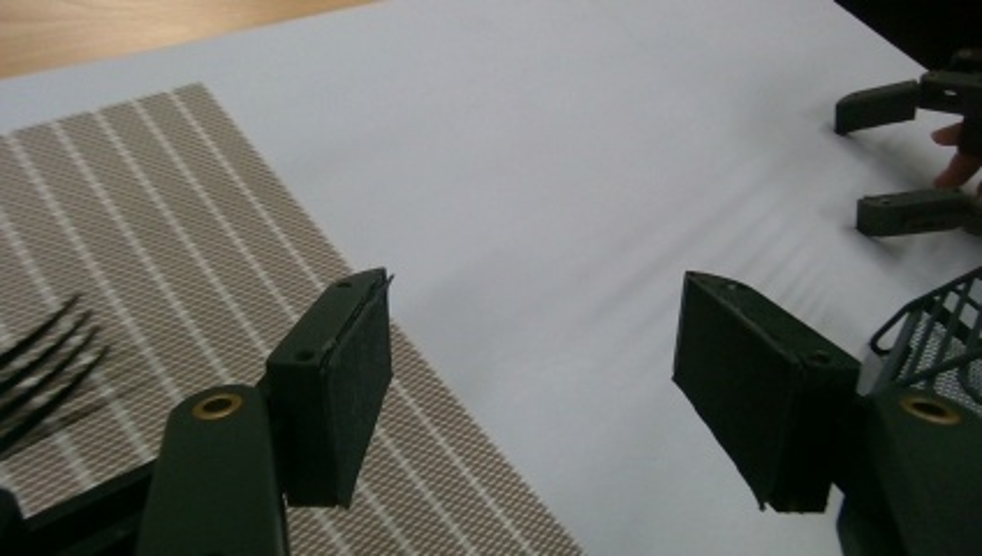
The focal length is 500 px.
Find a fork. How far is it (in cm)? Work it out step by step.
Position in the image: (52, 350)
Endpoints: (11, 346), (61, 402)
Span in pixels = sqrt((61 - 11)**2 + (402 - 346)**2) = 75 px
Actual span ~ 2.0 cm
Distance = focal length * actual span / span in pixels = 500 * 2.0 / 75 = 13.3 cm
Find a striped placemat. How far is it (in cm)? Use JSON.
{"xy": [154, 223], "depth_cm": 16.3}
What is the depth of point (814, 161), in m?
0.294
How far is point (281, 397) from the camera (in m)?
0.070
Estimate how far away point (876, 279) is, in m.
0.253
